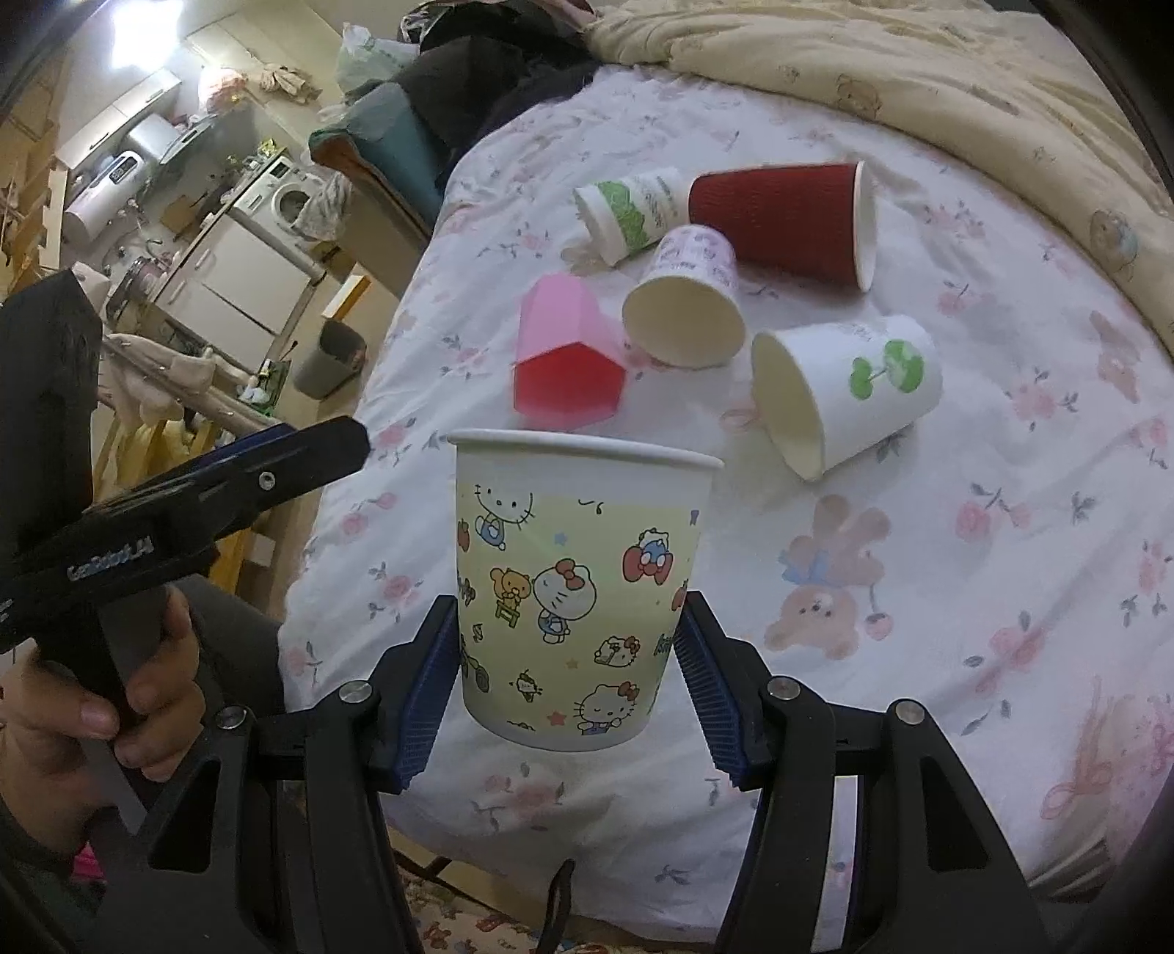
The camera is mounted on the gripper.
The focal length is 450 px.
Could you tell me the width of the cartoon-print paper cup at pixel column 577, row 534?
2.0 inches
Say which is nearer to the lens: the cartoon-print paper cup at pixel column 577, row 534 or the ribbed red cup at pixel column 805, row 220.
the cartoon-print paper cup
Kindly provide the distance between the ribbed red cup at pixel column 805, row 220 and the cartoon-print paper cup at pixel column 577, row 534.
9.3 inches
